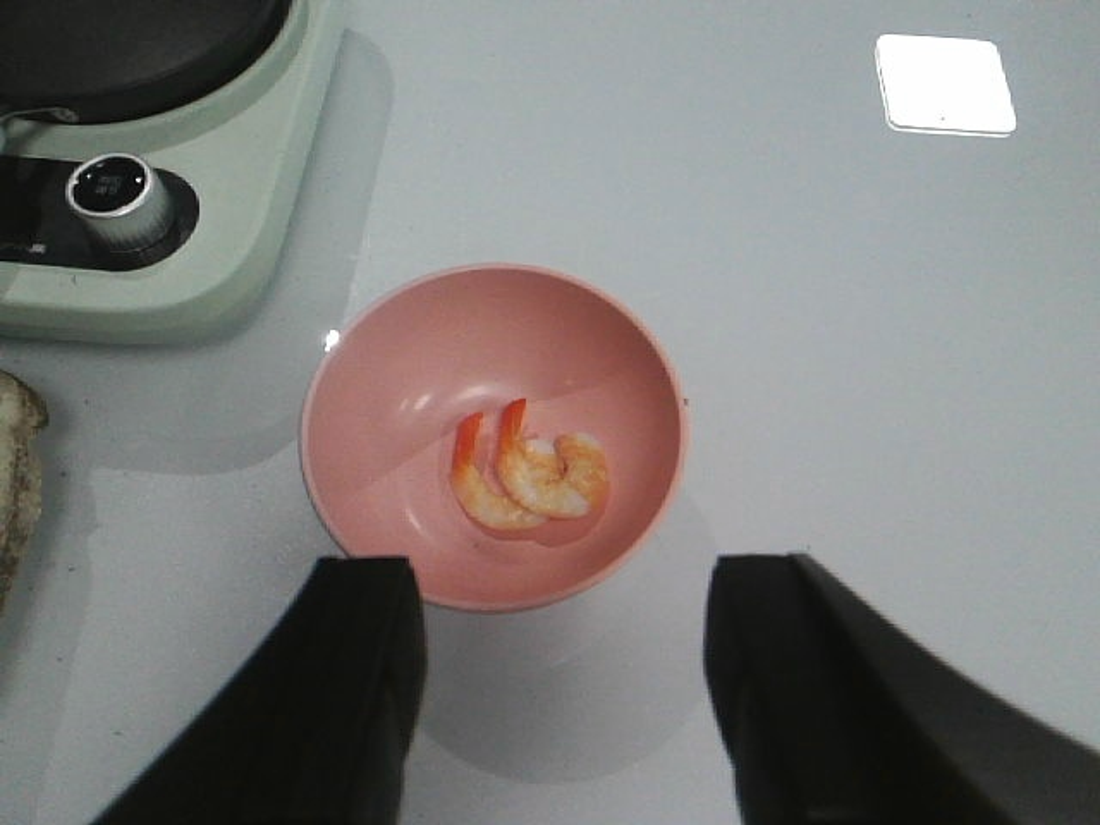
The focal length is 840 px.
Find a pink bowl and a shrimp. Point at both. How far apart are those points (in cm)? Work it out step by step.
Pink bowl: at (468, 339), depth ≈ 34.8 cm
Shrimp: at (490, 507), depth ≈ 33.2 cm
Gap across the image ≈ 6.8 cm
Depth gap = 34.8 - 33.2 = 1.6 cm
Distance = √(gap across the image² + depth gap²) = √(6.8² + 1.6²) = 7.0 cm
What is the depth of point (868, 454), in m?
0.360
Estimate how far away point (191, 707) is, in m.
0.309
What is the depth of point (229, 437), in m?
0.359
